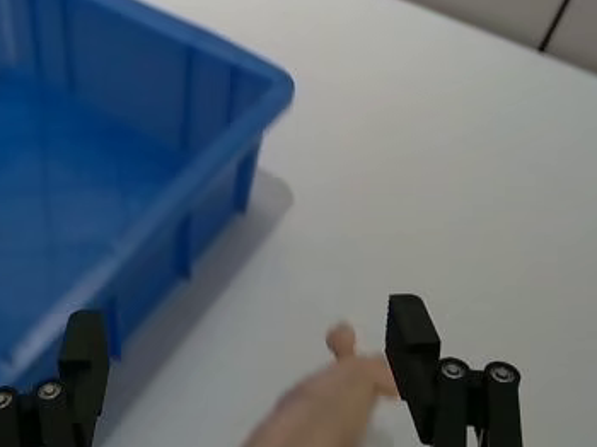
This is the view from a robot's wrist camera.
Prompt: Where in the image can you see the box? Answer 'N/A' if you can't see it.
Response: (145, 14)

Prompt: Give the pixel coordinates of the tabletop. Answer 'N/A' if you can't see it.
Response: (539, 183)

